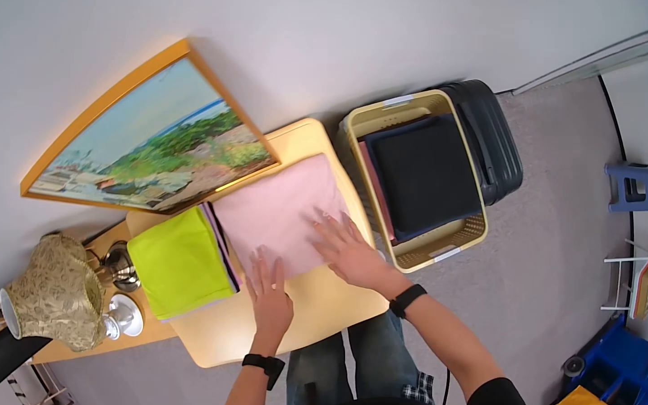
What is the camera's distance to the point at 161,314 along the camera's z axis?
1.729ft

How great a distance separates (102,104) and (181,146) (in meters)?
0.155

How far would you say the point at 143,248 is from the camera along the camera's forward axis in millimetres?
511

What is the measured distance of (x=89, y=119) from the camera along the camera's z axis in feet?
0.643

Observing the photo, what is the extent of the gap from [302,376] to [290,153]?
0.524m

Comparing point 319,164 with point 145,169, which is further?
point 319,164

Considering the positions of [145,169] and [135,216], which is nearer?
[145,169]

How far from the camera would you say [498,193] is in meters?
0.640

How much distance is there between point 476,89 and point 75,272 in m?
1.073

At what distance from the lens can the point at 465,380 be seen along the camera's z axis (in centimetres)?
29.3

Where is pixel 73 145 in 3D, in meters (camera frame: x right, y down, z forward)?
(-0.273, -0.073, 0.208)

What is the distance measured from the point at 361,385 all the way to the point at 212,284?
430 millimetres

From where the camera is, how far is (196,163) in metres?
0.422

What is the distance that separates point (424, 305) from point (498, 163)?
0.463 meters

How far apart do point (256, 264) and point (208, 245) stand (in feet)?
0.361

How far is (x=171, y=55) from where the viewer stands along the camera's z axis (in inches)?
7.59

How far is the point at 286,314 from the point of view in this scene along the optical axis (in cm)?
52.0

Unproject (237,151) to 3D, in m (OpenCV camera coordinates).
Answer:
(-0.146, -0.089, 0.450)

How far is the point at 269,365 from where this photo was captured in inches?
16.71

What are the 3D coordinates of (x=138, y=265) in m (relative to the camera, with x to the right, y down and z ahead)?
(-0.424, 0.136, 0.521)
